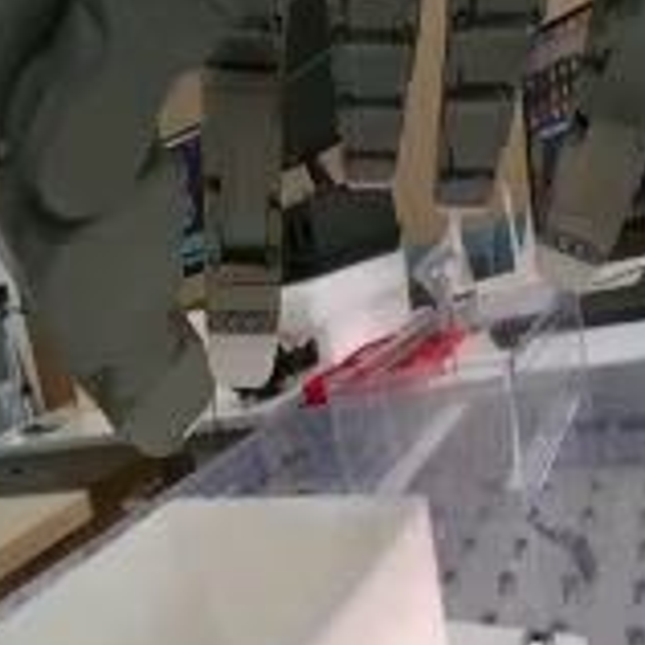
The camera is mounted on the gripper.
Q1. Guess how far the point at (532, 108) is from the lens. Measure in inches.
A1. about 43 inches

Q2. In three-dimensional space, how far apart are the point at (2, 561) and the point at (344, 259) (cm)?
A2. about 90 centimetres

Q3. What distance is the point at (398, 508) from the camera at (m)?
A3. about 0.14 metres

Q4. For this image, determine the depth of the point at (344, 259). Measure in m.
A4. about 1.31 metres

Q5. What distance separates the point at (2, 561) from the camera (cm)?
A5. about 54 centimetres

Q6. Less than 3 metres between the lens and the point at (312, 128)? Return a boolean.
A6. true

